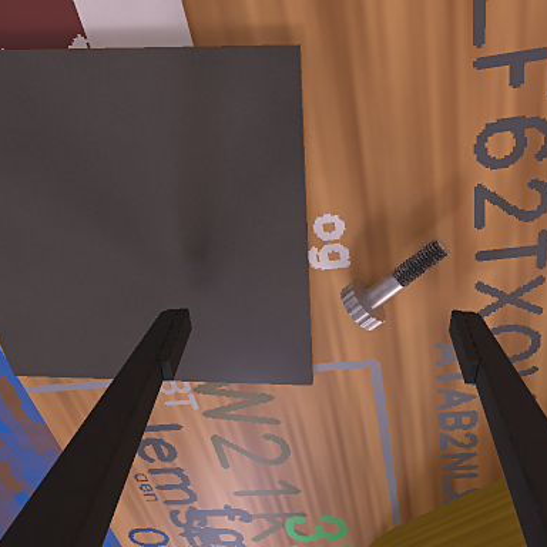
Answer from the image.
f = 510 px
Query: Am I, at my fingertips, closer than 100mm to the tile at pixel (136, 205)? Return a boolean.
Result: True
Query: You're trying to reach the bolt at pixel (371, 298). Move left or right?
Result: right
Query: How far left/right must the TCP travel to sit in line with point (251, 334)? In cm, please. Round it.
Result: left by 2
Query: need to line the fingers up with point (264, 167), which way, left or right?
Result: left
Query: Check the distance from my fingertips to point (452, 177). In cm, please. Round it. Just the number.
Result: 4
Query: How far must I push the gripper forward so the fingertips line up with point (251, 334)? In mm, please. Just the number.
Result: 7
